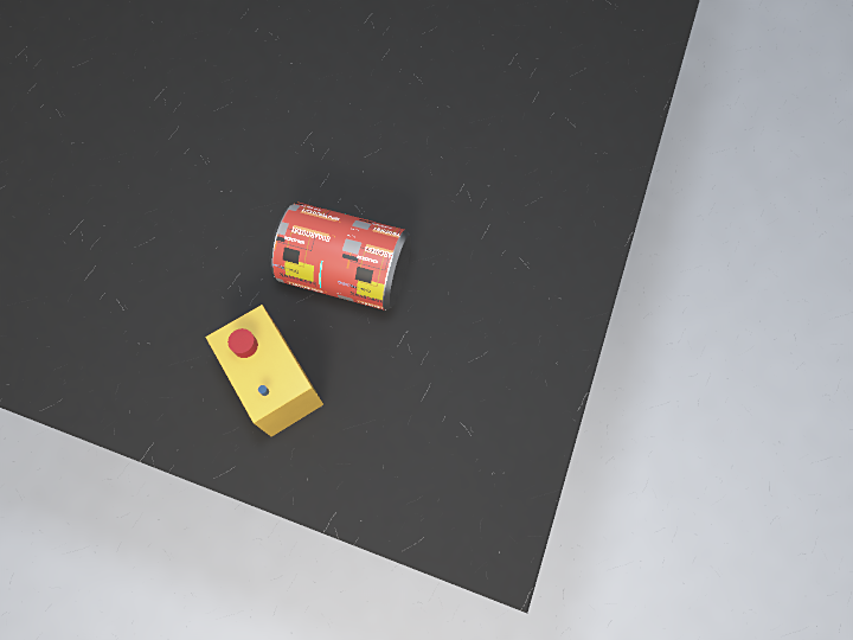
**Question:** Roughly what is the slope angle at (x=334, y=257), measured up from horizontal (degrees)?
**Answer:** approx. 28 degrees

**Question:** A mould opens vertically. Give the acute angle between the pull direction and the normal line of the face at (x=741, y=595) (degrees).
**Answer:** approx. 0 degrees

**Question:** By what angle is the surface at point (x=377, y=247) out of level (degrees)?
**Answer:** approx. 1 degree

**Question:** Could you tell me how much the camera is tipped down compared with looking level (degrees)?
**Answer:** approx. 70 degrees

